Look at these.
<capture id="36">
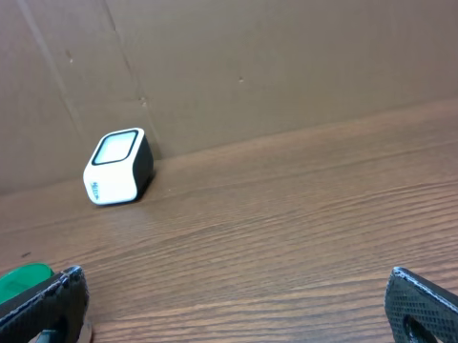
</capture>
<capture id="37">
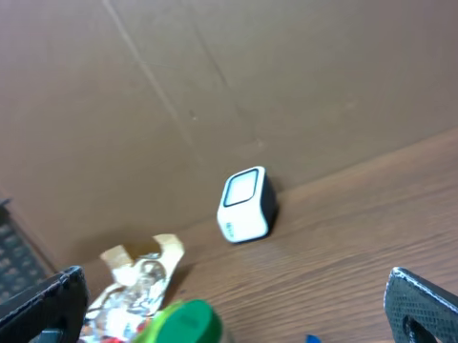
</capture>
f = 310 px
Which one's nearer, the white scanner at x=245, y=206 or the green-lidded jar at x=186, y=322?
The green-lidded jar.
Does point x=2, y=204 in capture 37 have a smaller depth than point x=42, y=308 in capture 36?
No.
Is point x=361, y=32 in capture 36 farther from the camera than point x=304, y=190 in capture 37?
No.
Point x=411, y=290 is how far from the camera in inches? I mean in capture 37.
3.2 in.
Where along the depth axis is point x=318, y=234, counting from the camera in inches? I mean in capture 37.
18.4 in.
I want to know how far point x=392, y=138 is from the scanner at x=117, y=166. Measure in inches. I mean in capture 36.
17.5 in.
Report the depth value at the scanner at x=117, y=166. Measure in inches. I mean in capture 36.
19.5 in.
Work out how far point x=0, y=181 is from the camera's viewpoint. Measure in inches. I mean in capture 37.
36.1 in.
